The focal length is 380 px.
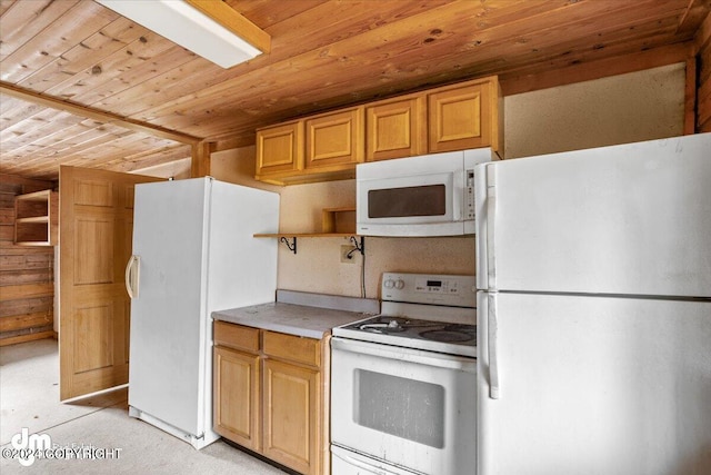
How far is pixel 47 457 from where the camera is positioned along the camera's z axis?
2.35 metres

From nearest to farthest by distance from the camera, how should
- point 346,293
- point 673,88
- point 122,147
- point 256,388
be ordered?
point 673,88 → point 256,388 → point 346,293 → point 122,147

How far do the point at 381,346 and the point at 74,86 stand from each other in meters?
2.41

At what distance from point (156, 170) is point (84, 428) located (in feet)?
8.94

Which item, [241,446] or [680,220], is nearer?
[680,220]

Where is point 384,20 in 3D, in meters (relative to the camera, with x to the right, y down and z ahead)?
(0.13, -0.93, 1.62)

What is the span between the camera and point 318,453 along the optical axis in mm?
1997

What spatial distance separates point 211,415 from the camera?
249 cm

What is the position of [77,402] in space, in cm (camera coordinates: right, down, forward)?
(-233, 137, 315)

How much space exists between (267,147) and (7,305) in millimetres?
4739

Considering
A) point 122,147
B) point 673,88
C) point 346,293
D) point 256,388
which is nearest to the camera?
point 673,88

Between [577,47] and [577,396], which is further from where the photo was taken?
[577,47]

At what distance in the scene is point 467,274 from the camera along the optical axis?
7.22 feet

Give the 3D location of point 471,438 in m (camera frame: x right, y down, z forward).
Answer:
(0.50, 0.86, 1.61)

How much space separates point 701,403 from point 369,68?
77.4 inches

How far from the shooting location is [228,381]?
239 cm

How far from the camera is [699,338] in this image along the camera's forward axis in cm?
115

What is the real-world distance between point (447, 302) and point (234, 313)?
1.36 meters

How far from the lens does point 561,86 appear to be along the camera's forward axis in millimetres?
2029

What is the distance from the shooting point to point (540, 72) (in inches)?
81.4

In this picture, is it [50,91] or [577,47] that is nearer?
[577,47]

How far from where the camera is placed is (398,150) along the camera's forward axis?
2123 mm

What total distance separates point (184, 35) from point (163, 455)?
2.40 metres
